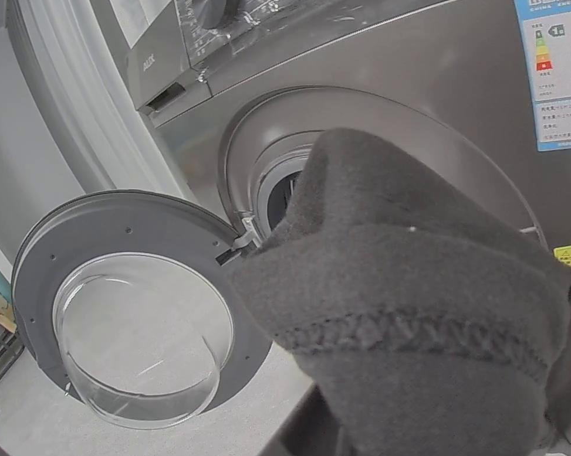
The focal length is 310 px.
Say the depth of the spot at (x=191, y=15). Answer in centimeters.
Approx. 27.9 centimeters
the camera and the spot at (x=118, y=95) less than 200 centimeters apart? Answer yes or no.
Yes
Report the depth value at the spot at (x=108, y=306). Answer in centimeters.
Approx. 48.5 centimeters
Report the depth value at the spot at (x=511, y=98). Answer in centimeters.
Approx. 14.8 centimeters
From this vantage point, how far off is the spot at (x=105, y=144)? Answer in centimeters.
Approx. 185.0 centimeters
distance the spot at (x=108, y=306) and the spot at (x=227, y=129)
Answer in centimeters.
Approx. 35.0 centimeters
